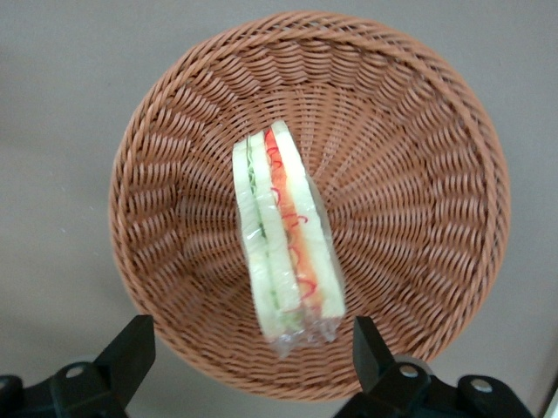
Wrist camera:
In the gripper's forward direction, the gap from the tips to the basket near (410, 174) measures 5.0 in.
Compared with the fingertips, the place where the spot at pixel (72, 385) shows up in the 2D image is lower.
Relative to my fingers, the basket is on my right.
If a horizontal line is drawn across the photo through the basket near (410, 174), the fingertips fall below it.
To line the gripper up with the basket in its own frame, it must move 2.5 in up.
